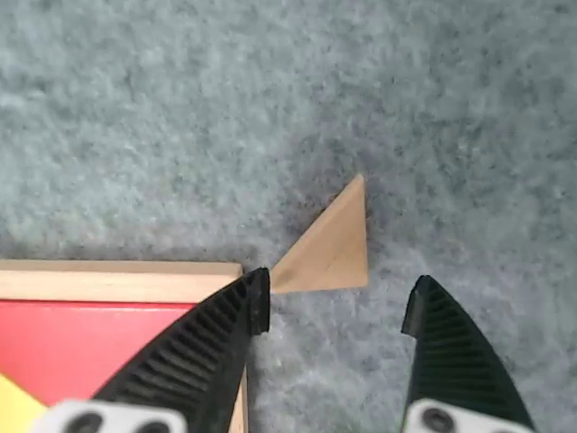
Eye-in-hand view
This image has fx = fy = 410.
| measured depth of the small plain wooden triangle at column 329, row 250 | 4.9 inches |
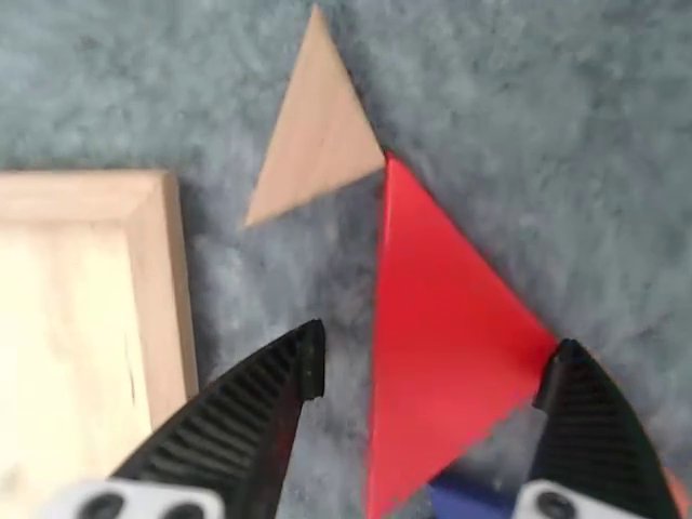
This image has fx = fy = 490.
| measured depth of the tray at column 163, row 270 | 4.5 inches |
